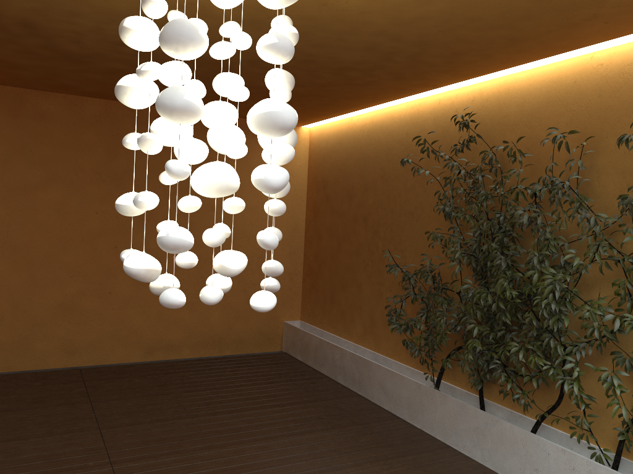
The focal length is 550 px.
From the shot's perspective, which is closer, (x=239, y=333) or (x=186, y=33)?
(x=186, y=33)

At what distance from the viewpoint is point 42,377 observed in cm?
565

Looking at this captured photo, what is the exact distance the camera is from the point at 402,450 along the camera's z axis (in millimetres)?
4277

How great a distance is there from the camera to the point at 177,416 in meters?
4.76

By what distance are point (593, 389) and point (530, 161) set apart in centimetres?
167

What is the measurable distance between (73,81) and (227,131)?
3.94 m

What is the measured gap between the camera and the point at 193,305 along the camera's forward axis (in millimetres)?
6717

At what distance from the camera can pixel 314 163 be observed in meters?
7.17

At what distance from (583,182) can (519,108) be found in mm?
829

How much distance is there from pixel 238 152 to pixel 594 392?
2980 mm

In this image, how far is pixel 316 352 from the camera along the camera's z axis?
6471 millimetres

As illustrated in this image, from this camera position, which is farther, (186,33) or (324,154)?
(324,154)

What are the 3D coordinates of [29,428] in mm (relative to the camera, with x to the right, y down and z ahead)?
(-2271, 1521, 4345)

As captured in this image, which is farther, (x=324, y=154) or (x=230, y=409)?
(x=324, y=154)

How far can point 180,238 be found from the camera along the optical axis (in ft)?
5.15

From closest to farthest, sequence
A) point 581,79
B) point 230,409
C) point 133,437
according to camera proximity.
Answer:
point 581,79
point 133,437
point 230,409

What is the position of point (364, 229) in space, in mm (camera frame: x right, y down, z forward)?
(532, -79, 6085)

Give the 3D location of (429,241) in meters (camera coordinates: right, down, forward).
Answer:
(1.06, 0.04, 5.10)

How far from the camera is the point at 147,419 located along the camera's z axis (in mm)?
4659

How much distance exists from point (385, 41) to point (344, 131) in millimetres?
2850

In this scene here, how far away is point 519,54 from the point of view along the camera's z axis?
3.81 m

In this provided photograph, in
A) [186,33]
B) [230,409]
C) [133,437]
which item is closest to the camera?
[186,33]

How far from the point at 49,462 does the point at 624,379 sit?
3847 millimetres
